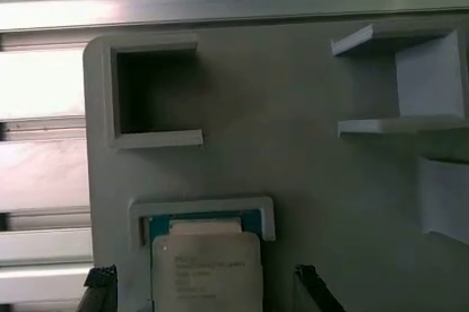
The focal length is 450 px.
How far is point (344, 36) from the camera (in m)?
0.194
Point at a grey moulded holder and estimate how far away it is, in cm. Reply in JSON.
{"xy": [409, 72], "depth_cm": 18.2}
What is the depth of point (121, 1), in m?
0.201
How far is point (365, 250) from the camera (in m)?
0.190
